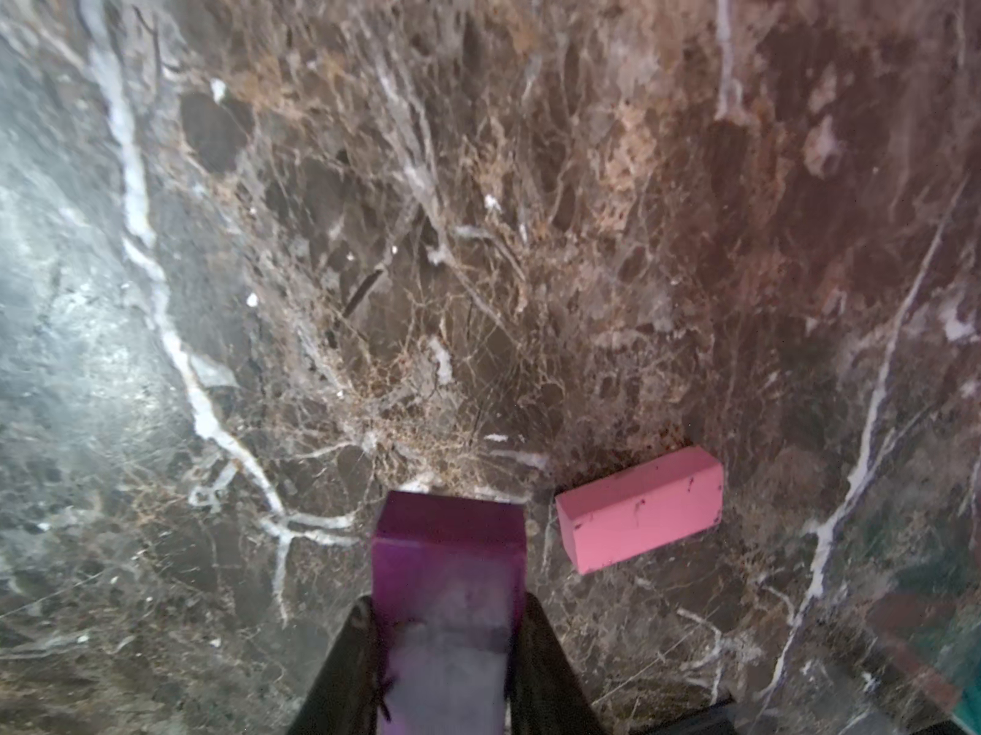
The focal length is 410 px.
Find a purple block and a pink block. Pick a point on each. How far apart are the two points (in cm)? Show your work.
Purple block: at (446, 544), depth ≈ 7.6 cm
Pink block: at (659, 501), depth ≈ 15.4 cm
Offset in the image plane ≈ 8.2 cm
Depth offset = 15.4 - 7.6 = 7.8 cm
Straight-line distance = √(offset in the image plane² + depth offset²) = √(8.2² + 7.8²) = 11.3 cm
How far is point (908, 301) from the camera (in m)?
0.157
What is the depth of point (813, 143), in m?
0.126
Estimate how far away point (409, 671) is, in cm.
7.0
